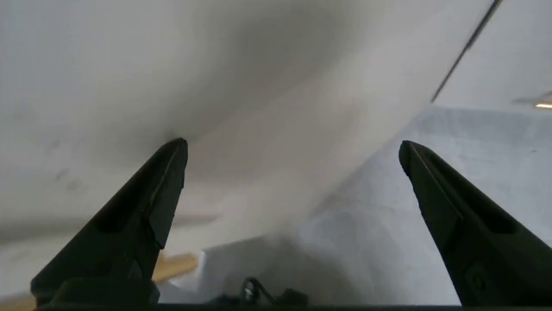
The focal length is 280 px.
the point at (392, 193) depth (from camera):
68.8 cm
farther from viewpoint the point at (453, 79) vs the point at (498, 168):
the point at (498, 168)
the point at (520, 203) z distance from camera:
59.7 cm
